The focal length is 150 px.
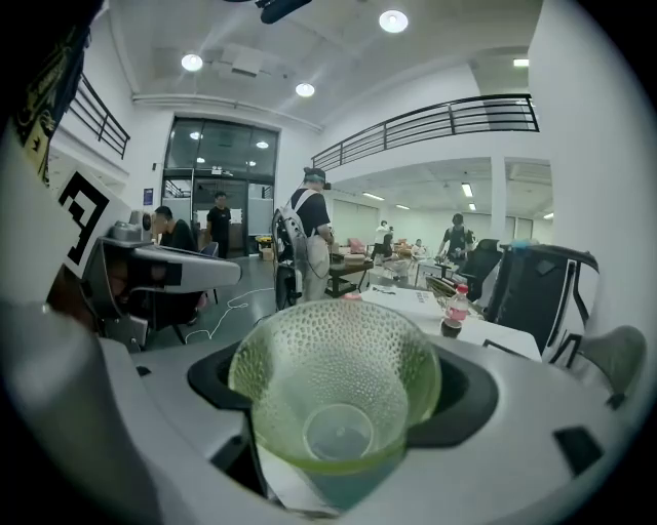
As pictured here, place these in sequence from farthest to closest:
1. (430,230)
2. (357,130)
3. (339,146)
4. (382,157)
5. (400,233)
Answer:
(400,233) → (430,230) → (339,146) → (357,130) → (382,157)

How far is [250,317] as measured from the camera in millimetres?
1755

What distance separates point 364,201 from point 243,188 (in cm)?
526.1

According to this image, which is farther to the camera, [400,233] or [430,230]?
[400,233]

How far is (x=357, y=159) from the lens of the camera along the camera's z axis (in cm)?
362.5

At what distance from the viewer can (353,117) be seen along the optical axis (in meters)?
3.68

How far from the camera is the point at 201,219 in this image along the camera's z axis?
3.90 meters

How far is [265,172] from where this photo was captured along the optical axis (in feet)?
15.88

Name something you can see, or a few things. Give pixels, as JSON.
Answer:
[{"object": "green dimpled glass cup", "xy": [334, 395]}]

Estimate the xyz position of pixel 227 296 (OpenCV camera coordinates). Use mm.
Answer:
(-1713, 609, 2217)

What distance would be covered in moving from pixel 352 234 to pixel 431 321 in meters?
7.17

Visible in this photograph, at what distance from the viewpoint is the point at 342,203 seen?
6742 mm

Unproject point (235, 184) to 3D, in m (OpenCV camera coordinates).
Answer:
(-3.195, -2.486, 4.347)

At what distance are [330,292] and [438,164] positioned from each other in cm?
291.9

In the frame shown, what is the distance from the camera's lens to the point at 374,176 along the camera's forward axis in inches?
140.57

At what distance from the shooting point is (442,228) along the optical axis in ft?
18.01

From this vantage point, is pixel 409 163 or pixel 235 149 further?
pixel 235 149

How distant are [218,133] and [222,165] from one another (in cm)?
116.5
